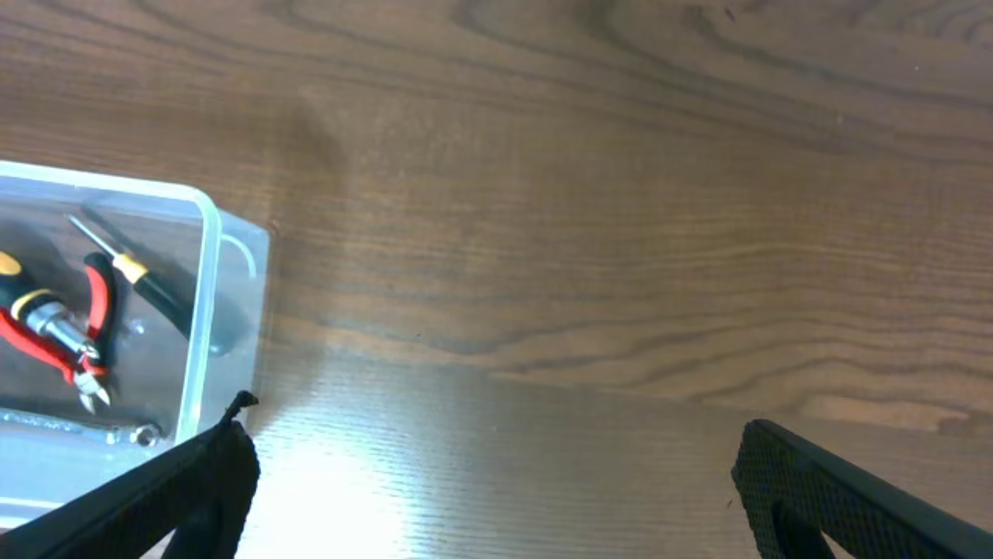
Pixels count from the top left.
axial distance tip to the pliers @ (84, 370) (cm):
21
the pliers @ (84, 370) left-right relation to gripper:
left
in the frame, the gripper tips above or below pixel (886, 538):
above
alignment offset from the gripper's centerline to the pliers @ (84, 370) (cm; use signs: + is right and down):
(-28, 13)
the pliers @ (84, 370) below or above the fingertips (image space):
above
